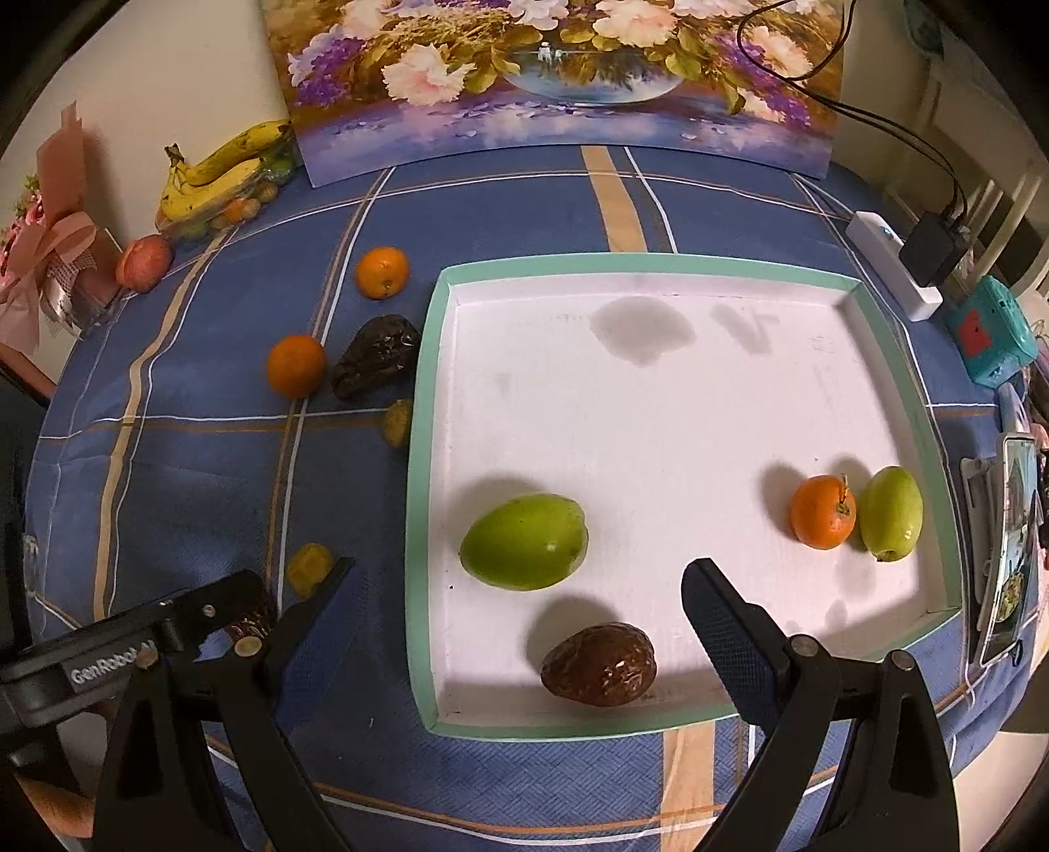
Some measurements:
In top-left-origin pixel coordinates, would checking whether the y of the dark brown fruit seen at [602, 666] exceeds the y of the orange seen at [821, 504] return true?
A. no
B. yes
B

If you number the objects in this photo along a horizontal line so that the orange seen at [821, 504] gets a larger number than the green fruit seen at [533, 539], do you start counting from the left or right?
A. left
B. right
A

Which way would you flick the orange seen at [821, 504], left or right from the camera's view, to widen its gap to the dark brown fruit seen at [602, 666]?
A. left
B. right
B

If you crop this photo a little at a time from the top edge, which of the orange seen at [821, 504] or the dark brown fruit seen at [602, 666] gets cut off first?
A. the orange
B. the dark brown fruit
A

